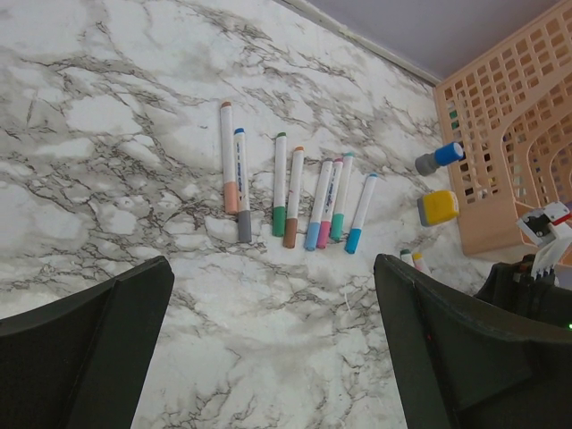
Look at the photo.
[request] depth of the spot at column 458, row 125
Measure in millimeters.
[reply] ~596 millimeters
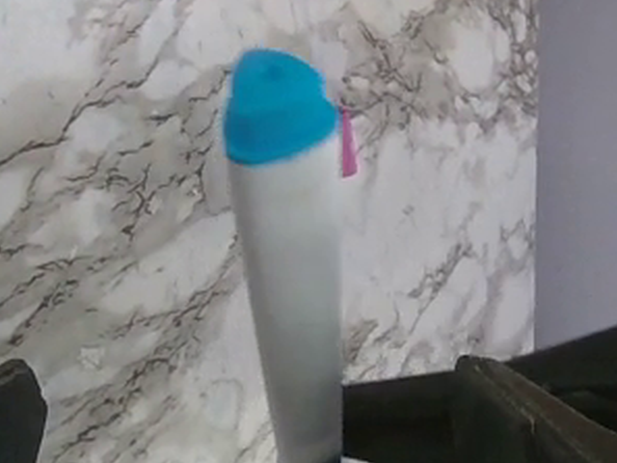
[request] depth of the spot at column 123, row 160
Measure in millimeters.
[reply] ~264 millimeters
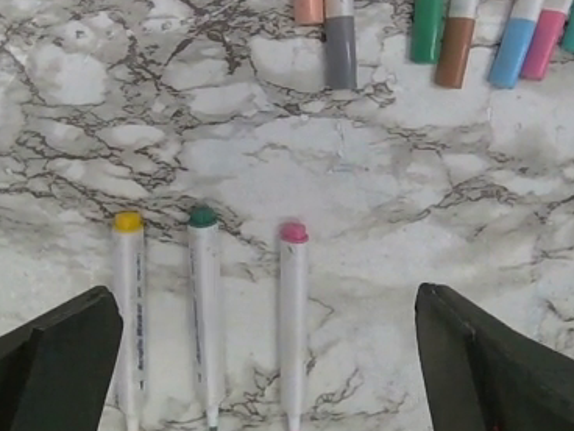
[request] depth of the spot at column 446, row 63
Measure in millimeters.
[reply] ~272 millimeters
